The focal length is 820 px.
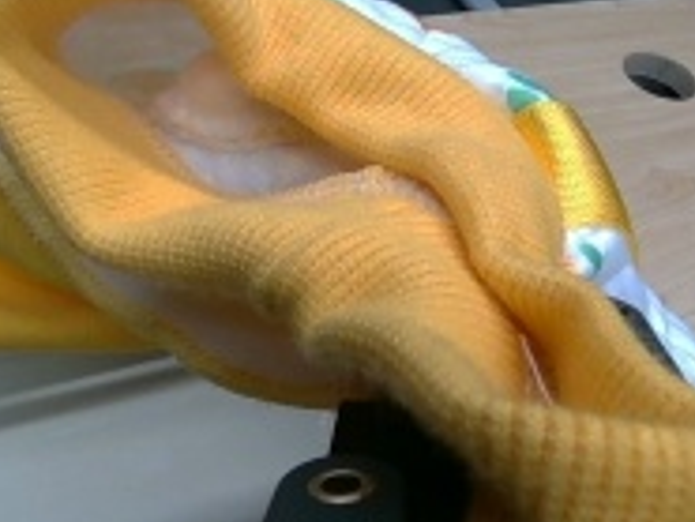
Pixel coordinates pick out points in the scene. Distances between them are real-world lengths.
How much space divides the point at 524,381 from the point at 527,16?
482mm

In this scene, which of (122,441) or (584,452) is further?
(122,441)

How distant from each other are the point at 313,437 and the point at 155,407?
56mm

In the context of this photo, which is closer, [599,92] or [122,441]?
[122,441]

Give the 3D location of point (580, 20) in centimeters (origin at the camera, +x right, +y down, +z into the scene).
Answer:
(15.3, -15.7, 52.9)

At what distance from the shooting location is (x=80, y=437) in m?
0.279

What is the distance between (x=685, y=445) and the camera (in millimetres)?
61

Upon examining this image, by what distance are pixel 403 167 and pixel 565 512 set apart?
44 millimetres

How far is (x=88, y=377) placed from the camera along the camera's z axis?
0.964ft

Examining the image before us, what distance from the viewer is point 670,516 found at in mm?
60

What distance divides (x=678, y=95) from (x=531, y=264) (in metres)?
0.457

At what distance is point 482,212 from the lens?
86 millimetres

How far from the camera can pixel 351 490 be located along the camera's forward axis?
2.97 inches

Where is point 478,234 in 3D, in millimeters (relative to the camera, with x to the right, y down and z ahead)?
(14, -3, 85)

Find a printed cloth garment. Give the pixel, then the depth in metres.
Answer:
(385, 257), 0.082 metres

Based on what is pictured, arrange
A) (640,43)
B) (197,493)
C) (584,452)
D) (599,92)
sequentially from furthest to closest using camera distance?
(640,43) → (599,92) → (197,493) → (584,452)

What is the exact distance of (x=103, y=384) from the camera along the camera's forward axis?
0.960ft

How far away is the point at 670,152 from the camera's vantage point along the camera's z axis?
446 millimetres
